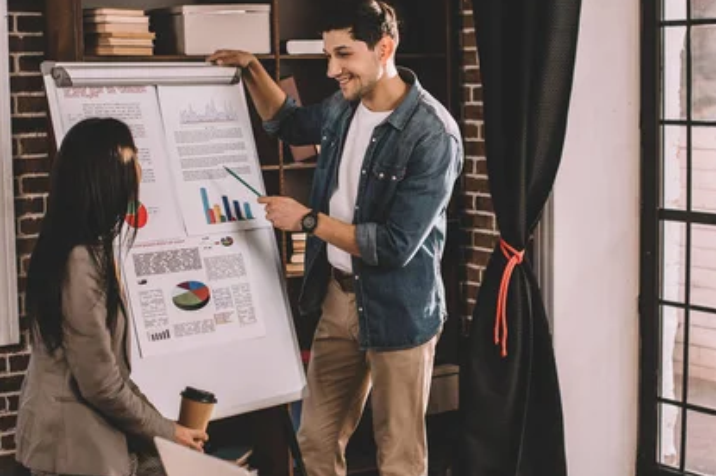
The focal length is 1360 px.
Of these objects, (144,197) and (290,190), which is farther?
(290,190)

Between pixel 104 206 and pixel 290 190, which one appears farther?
pixel 290 190

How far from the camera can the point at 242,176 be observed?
4.21m

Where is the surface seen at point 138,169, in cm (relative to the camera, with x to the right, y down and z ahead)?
(-55, -17, 342)

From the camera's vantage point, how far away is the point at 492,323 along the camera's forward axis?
16.5ft

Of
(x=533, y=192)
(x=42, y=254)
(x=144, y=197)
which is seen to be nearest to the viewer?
(x=42, y=254)

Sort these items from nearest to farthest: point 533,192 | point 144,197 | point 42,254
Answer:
point 42,254, point 144,197, point 533,192

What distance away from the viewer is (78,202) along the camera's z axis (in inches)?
130

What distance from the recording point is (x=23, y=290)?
469 centimetres

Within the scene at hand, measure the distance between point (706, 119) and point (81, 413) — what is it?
269 cm

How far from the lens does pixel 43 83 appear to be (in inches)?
171

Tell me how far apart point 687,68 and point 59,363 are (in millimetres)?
2762

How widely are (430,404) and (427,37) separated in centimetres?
146

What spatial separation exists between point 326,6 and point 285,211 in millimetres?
1647

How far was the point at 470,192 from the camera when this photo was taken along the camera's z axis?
17.7 ft

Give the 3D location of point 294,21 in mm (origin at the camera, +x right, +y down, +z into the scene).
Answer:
(-248, -841, 5315)

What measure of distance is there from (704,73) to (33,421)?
2833mm

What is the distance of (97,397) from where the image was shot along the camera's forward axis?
3.31 meters

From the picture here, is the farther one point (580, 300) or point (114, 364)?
point (580, 300)

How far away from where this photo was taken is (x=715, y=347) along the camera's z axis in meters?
5.05

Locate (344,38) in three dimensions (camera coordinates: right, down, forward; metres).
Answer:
(-0.04, -0.58, 3.97)

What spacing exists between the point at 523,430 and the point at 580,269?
25.5 inches

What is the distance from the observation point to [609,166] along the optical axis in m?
5.17
